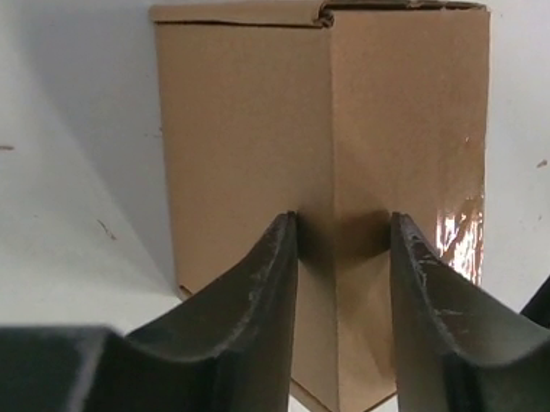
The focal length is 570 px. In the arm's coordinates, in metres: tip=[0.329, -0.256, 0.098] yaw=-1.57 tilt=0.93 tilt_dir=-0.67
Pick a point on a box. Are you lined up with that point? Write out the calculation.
Box: at (336, 112)
Where the gripper would land if lowered straight down: (342, 213)
Gap right in the picture ≈ -0.009 m
Gap up in the picture ≈ 0.029 m
Picture right, in the arm's axes = (cos(yaw), sin(yaw)) = (cos(-1.57), sin(-1.57)) = (0.001, -1.000)
Picture up, in the arm's axes = (-sin(yaw), cos(yaw)) = (1.000, 0.001)
Move = gap right × picture right + gap up × picture up = -0.009 × (0.001, -1.000) + 0.029 × (1.000, 0.001) = (0.029, 0.009) m
Target = tip + move = (0.329, -0.256) + (0.029, 0.009) = (0.358, -0.247) m
Distance to move = √(0.029² + 0.009²) = 0.030 m
Lined up (within 0.02 m)? 0.030 ≥ 0.02, so no
